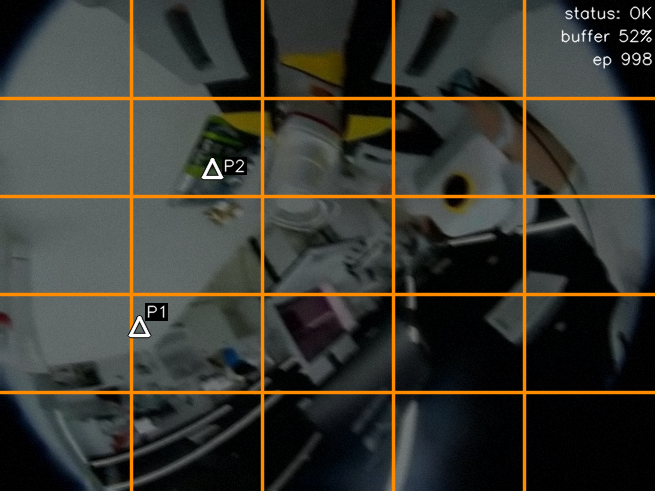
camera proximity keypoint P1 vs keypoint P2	Keypoint P2.
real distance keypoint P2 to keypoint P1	65 centimeters.
